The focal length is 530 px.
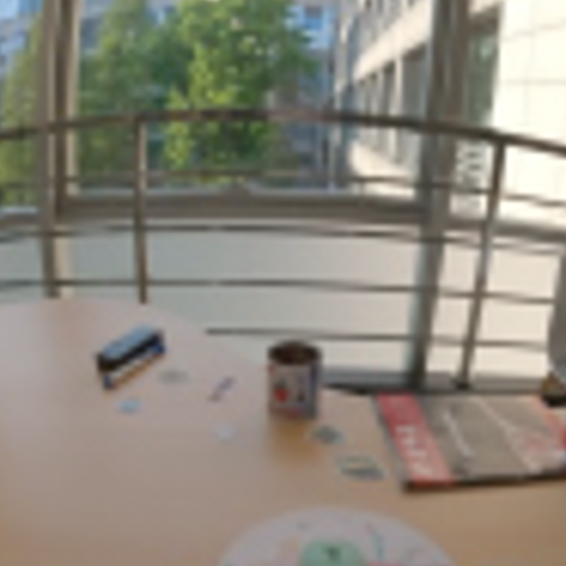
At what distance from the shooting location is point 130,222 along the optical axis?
204.2cm

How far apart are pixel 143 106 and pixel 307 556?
1.845 metres

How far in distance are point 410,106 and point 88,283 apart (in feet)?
4.670

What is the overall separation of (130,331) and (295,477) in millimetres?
437

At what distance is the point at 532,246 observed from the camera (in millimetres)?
1972

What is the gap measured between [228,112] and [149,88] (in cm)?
34.0

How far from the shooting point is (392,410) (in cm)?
70.4

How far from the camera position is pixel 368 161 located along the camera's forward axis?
1.962 meters

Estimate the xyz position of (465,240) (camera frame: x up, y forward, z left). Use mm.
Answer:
(183, 1968, -689)

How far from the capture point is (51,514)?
1.641 feet

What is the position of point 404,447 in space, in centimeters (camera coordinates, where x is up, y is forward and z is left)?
(-20.0, 62.1, -14.9)

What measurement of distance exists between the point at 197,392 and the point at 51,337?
0.369m

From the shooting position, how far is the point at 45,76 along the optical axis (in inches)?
71.97

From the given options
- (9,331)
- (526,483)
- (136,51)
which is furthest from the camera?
(136,51)

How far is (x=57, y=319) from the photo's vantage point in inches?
40.22

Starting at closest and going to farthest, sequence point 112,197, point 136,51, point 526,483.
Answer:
1. point 526,483
2. point 136,51
3. point 112,197

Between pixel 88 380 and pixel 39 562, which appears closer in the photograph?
pixel 39 562

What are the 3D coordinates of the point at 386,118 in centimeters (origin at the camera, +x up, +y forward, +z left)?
(59.6, 180.9, -34.5)

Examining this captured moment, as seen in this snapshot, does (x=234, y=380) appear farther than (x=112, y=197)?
No

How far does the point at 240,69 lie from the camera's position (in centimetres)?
186.5

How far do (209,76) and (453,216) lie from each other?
1.062 meters

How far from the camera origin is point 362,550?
458 mm

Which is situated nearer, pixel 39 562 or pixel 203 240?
pixel 39 562
